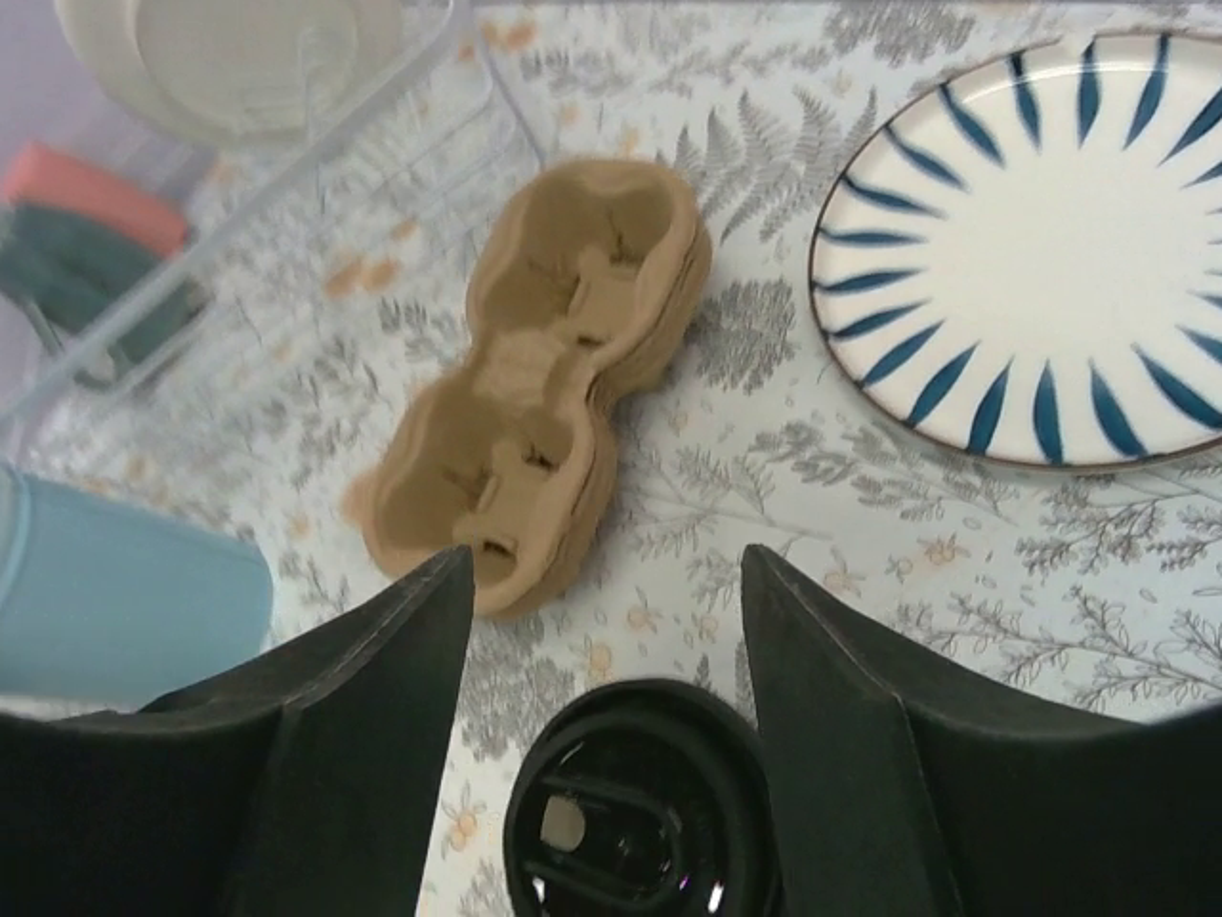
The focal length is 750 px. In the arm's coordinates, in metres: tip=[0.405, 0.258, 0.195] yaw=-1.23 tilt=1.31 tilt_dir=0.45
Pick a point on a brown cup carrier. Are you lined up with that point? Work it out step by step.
Brown cup carrier: pixel (592, 272)
Spot straight below the gripper: (791, 681)
Error right in the picture ≈ -0.075 m
Error up in the picture ≈ 0.203 m
Picture right, in the arm's axes = (cos(yaw), sin(yaw)) = (cos(-1.23), sin(-1.23)) = (0.334, -0.942)
Picture up, in the arm's axes = (-sin(yaw), cos(yaw)) = (0.942, 0.334)
Move = error right × picture right + error up × picture up = -0.075 × (0.334, -0.942) + 0.203 × (0.942, 0.334) = (0.166, 0.138) m
New position = tip + move = (0.405, 0.258) + (0.166, 0.138) = (0.571, 0.396) m
Length of the move = √(0.166² + 0.138²) = 0.216 m
Lined up (within 0.02 m)? 0.216 ≥ 0.02, so no
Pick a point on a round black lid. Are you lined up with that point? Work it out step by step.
Round black lid: pixel (638, 816)
Spot straight below the gripper: (791, 681)
Error right in the picture ≈ -0.024 m
Error up in the picture ≈ -0.048 m
Picture right, in the arm's axes = (cos(yaw), sin(yaw)) = (cos(-1.23), sin(-1.23)) = (0.334, -0.942)
Picture up, in the arm's axes = (-sin(yaw), cos(yaw)) = (0.942, 0.334)
Move = error right × picture right + error up × picture up = -0.024 × (0.334, -0.942) + (-0.048) × (0.942, 0.334) = (-0.053, 0.007) m
New position = tip + move = (0.405, 0.258) + (-0.053, 0.007) = (0.352, 0.265) m
Length of the move = √((-0.053)² + 0.007²) = 0.053 m
Lined up (within 0.02 m)? 0.053 ≥ 0.02, so no
